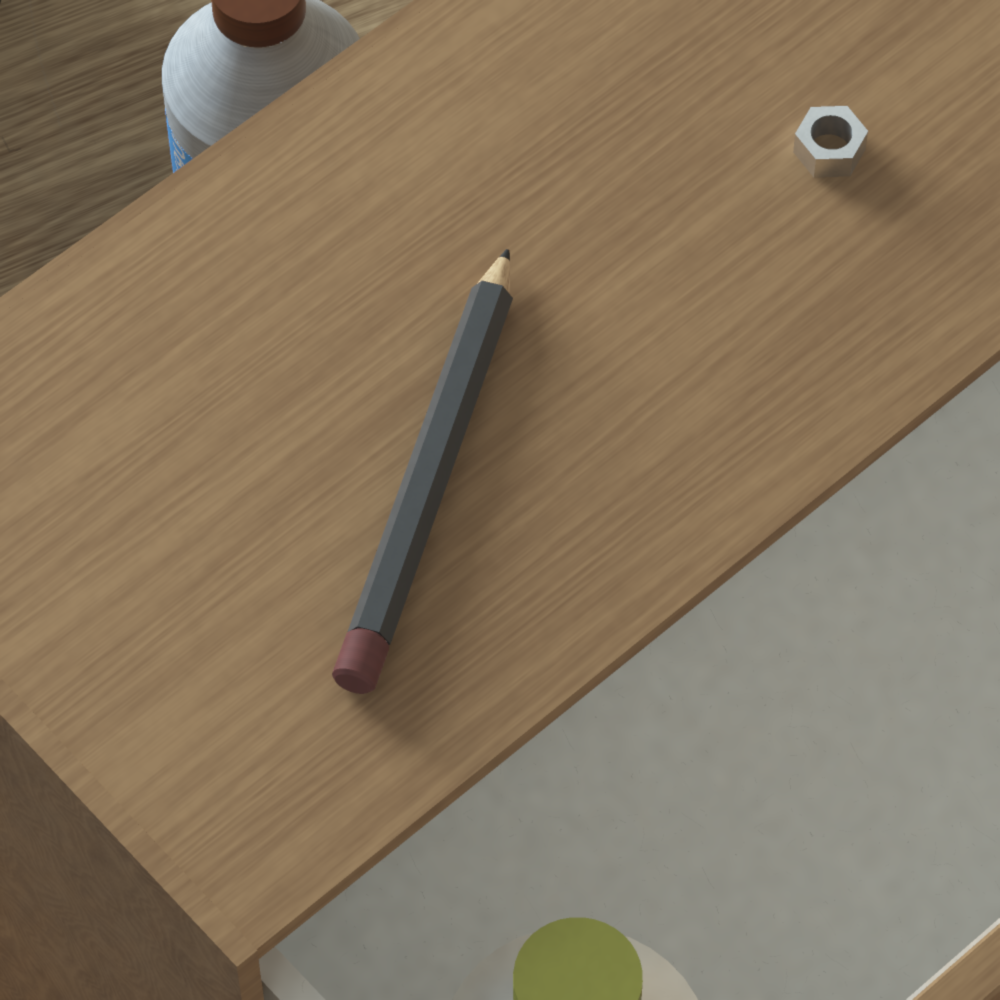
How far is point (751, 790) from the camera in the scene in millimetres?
1135

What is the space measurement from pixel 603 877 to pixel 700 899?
27mm

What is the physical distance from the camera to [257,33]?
4.252 ft

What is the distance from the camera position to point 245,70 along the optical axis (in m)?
1.310

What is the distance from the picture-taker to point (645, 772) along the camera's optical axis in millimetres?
1138

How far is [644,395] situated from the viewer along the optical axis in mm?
1008

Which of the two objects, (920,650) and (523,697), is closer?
(523,697)

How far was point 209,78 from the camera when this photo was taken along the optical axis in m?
1.317

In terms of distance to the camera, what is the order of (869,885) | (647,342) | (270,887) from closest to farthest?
1. (270,887)
2. (647,342)
3. (869,885)

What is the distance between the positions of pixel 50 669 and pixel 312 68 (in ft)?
1.286

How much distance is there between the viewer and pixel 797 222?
1033mm

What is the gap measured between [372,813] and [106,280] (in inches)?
6.40

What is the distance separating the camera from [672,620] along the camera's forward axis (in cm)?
98.1

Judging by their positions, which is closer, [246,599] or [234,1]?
[246,599]

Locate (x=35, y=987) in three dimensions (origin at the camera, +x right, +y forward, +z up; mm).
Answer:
(-129, 1140, -136)

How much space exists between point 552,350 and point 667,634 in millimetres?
166

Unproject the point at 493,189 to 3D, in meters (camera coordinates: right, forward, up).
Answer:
(-0.002, 1.039, 0.079)
